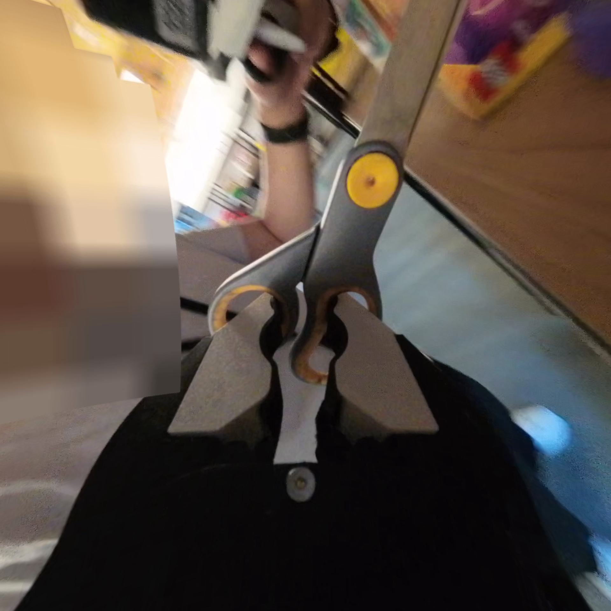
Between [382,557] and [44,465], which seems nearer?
[382,557]

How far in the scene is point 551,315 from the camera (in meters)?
1.065

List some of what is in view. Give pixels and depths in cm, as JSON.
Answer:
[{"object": "blades", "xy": [413, 66], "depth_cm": 7.9}]

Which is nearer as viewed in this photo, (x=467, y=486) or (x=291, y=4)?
(x=467, y=486)

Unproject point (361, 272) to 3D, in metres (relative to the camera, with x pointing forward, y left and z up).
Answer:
(0.106, -0.023, 0.014)

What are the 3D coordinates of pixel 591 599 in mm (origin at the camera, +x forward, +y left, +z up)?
(723, -805, -828)

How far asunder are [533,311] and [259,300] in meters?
1.436

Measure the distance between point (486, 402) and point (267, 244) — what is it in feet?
1.499

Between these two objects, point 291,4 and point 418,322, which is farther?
point 418,322

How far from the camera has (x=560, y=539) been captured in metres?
0.347

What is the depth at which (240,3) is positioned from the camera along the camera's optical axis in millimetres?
135

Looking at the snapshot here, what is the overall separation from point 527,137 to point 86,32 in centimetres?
535.9

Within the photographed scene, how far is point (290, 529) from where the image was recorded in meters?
0.044

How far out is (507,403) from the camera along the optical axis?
1.065 meters

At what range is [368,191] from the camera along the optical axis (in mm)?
90

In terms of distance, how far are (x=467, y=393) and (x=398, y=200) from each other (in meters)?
2.308

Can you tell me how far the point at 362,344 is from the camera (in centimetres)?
9.0

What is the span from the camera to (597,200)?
0.333ft
